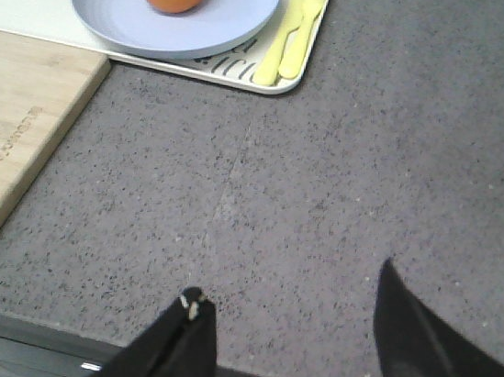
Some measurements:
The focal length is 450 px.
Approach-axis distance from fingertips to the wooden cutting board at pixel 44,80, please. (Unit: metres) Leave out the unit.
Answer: 0.342
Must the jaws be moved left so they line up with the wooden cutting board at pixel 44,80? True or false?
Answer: true
